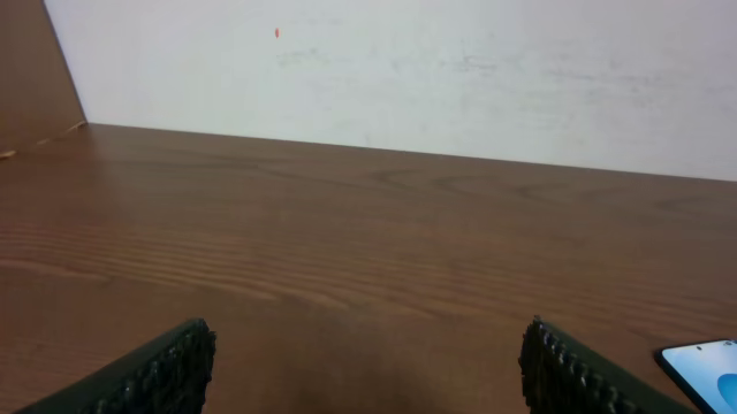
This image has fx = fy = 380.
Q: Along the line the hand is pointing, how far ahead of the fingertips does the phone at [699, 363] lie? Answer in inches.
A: 5.1 in
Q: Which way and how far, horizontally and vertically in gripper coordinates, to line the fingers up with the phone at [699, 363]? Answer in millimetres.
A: right 248 mm, down 157 mm
